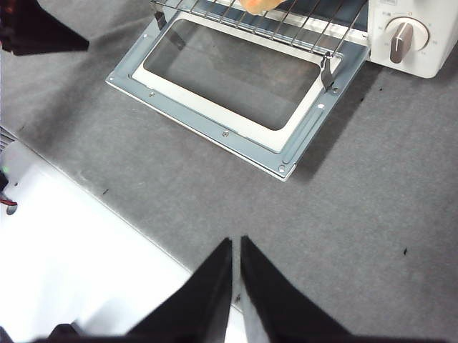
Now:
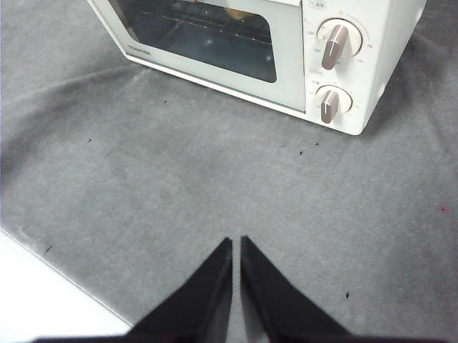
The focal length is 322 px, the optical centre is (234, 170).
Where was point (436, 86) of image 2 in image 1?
out of view
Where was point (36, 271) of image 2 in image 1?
[95, 212]
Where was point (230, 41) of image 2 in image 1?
out of view
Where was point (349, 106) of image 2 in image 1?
[425, 42]
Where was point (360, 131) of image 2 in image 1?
[434, 73]
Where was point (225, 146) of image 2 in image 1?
[277, 93]
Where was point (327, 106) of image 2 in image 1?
[399, 41]
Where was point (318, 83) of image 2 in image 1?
[389, 15]
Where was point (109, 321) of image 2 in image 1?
[162, 260]
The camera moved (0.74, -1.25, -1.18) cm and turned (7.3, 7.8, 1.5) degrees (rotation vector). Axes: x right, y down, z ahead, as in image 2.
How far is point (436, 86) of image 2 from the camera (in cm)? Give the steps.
In image 1: out of view, so can't triangulate
Depth by eye ≈ 39.3 cm
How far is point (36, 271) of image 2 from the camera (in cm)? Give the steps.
In image 1: (95, 212)
Lens distortion: small
Corrected for the turn = (95, 212) rotated by (-7.3, -7.8, -1.5) degrees = (36, 264)
Shift in y = 264 - 271 = -7 px, too small to triangulate
Depth by eye ≈ 38.8 cm
